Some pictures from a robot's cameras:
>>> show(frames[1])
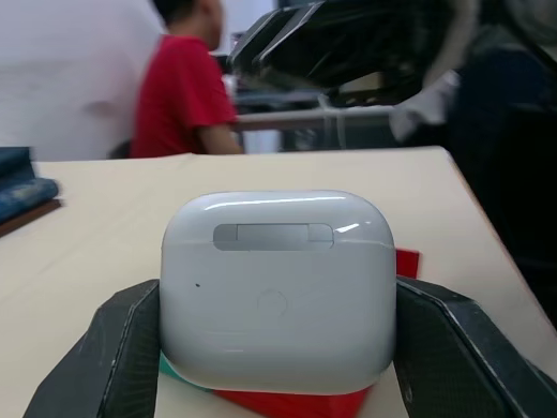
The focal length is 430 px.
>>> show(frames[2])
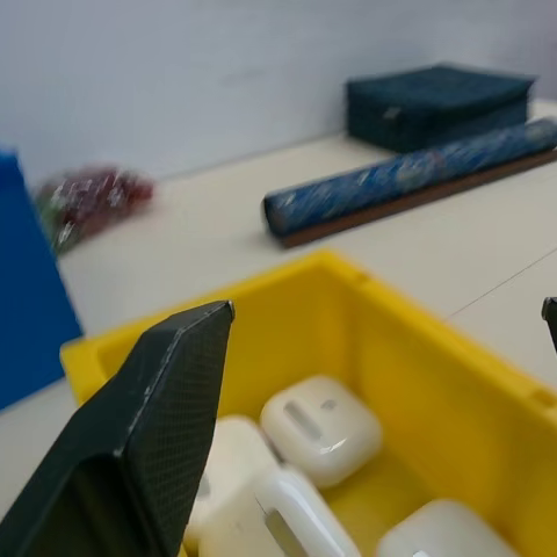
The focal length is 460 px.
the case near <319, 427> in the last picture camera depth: 21 centimetres
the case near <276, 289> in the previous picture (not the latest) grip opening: 5 centimetres
